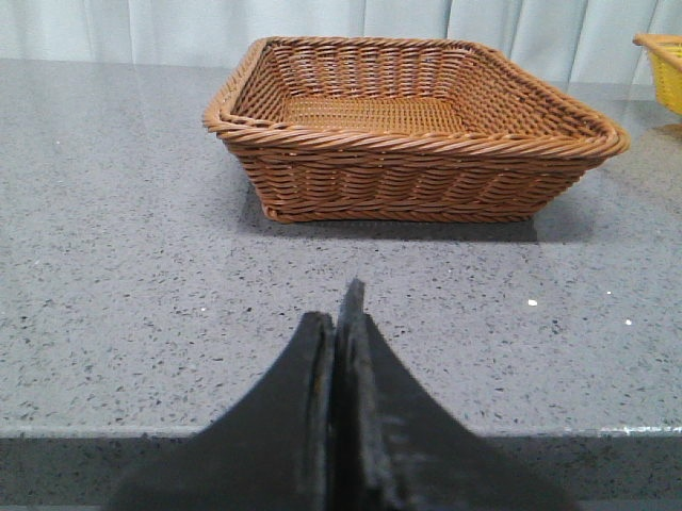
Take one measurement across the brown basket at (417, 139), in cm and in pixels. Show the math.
Actual size ≈ 23.2 cm
Edge pixels: (208, 129), (623, 129)
Size in the image = 623 - 208 = 415 px
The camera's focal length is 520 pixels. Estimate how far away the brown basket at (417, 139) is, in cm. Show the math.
Distance from the camera = focal length · actual size / size in the image = 520 · 23.2 / 415 = 29.1 cm
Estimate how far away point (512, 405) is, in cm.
20.0
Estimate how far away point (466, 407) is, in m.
0.197
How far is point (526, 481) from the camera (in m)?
0.060
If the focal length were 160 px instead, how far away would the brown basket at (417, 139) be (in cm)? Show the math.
Distance from the camera = focal length · actual size / size in the image = 160 · 23.2 / 415 = 8.9 cm
